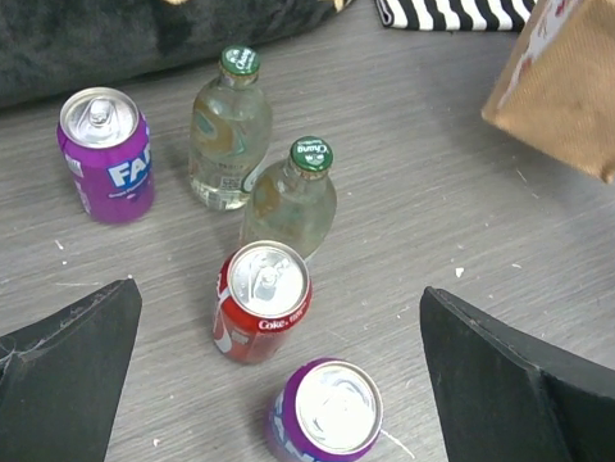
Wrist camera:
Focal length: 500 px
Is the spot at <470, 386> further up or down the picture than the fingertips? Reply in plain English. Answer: The spot at <470, 386> is further down in the picture.
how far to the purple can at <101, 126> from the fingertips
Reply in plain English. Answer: The purple can at <101, 126> sits 10.3 inches from the gripper's fingertips.
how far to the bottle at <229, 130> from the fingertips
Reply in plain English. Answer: The bottle at <229, 130> sits 9.4 inches from the gripper's fingertips.
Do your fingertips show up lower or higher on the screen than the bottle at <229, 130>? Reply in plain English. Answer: The fingertips are lower in the image.
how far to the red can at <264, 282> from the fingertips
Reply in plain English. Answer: The red can at <264, 282> sits 6.9 inches from the gripper's fingertips.
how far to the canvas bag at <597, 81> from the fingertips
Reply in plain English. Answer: The canvas bag at <597, 81> sits 15.6 inches from the gripper's fingertips.
